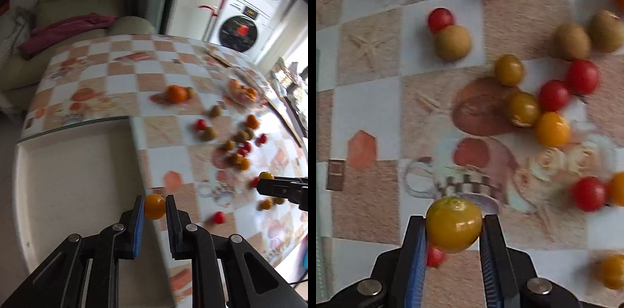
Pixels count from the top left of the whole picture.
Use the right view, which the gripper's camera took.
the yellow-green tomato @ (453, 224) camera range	4 inches
